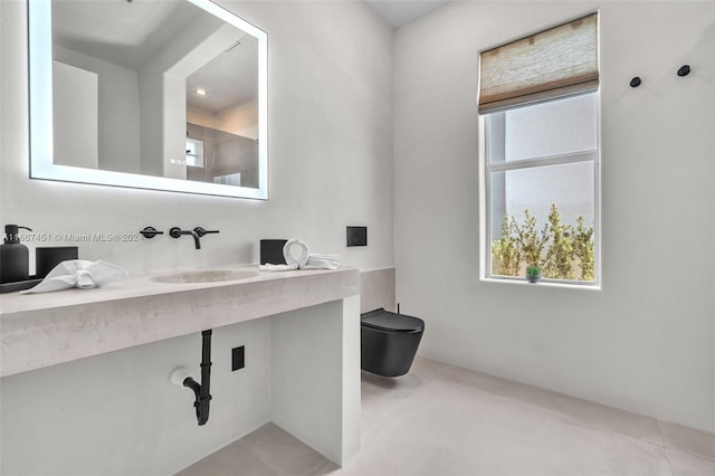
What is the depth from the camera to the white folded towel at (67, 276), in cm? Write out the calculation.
Edge pixels: (21, 292), (126, 273)
Actual span parallel to the image plane ≈ 30.4 cm
Span in the image = √((126 - 21)² + (292 - 273)²) = 107 px
Focal length ≈ 320 px
Distance from the camera = focal length · actual span / span in the image = 320 · 30.4 / 107 = 90.9 cm
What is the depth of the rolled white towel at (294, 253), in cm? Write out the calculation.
Edge pixels: (297, 238), (297, 269)
Actual span parallel to the image plane ≈ 13.9 cm
Span in the image = 269 - 238 = 31 px
Distance from the camera = focal length · actual span / span in the image = 320 · 13.9 / 31 = 143.5 cm
